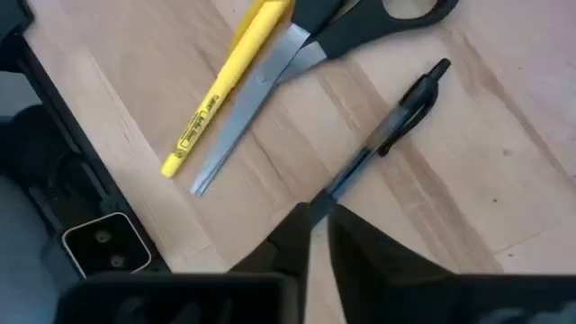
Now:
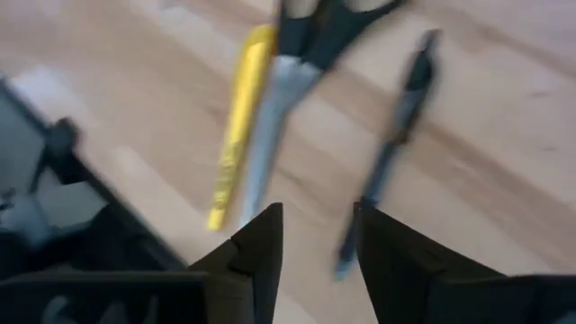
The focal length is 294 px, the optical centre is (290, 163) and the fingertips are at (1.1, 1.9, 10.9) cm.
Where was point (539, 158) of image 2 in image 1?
[484, 206]
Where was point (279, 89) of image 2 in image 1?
[282, 57]
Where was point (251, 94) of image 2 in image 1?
[251, 51]
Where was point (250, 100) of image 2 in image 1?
[249, 55]
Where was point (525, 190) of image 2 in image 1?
[463, 228]
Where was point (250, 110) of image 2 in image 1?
[244, 66]
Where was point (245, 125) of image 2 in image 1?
[233, 80]
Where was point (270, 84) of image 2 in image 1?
[274, 48]
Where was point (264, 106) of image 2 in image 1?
[259, 67]
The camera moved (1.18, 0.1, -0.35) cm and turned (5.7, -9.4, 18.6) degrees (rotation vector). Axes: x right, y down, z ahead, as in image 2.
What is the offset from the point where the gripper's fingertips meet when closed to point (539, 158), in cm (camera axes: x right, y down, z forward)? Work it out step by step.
In image 1: (484, 206)
Lens distortion: small
Corrected for the turn = (484, 206) rotated by (-5.7, 9.4, -18.6) degrees = (574, 161)
Parallax in x = 574 - 539 = 35 px
Pixels from centre = 574 - 290 = 284 px
Depth = (focal length * move right - pixels from centre * move ahead) / parallax = (294 * 1.18 - 284 * (-0.35)) / 35 = (346.92 - (-99.4)) / 35 = 446.32 / 35 = 12.8 cm
Right of the camera = (x - centre x) * depth / focal length = (539 - 290) * 12.8 / 294 = 10.8 cm
Down from the camera = (y - centre y) * depth / focal length = (158 - 163) * 12.8 / 294 = -0.2 cm
Offset = (right, down, depth) - fingertips = (10.8, -0.2, 12.8) - (1.1, 1.9, 10.9) = (9.7, -2.1, 1.9) cm
Would closing now pinch that exact spot? no
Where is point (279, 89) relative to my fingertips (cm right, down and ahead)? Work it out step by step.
In image 1: (282, 57)
Lens distortion: small
Corrected for the turn = (282, 57) rotated by (-5.7, 9.4, -18.6) degrees = (301, 89)
Parallax in x = 301 - 279 = 22 px
Pixels from centre = 301 - 290 = 11 px
Depth = (focal length * move right - pixels from centre * move ahead) / parallax = (294 * 1.18 - 11 * (-0.35)) / 22 = (346.92 - (-3.85)) / 22 = 350.77 / 22 = 15.9 cm
Right of the camera = (x - centre x) * depth / focal length = (279 - 290) * 15.9 / 294 = -0.6 cm
Down from the camera = (y - centre y) * depth / focal length = (89 - 163) * 15.9 / 294 = -4.0 cm
Offset = (right, down, depth) - fingertips = (-0.6, -4.0, 15.9) - (1.1, 1.9, 10.9) = (-1.7, -5.9, 5.0) cm
Would closing now pinch that exact spot? no
